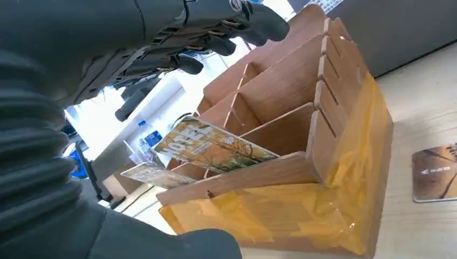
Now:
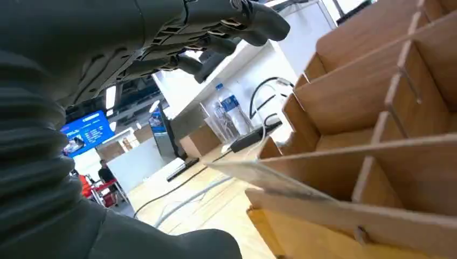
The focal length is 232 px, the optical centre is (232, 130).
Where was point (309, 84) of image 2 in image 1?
[198, 117]
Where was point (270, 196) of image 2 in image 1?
[169, 191]
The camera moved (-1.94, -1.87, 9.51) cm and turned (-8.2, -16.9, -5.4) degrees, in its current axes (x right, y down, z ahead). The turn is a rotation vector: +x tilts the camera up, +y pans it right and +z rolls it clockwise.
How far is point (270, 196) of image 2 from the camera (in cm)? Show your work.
In image 1: (169, 191)
Lens distortion: small
Without the rotation = (169, 191) rotated by (8.2, 16.9, 5.4) degrees = (236, 152)
Shift in y = 152 - 196 = -44 px
Pixels from centre = 152 - 130 = 22 px
Depth = (focal length * move down - pixels from centre * move ahead) / shift = (232 * (-1.87) - 22 * 9.51) / (-44) = (-433.84 - 209.22) / (-44) = -643.06 / (-44) = 14.6 cm
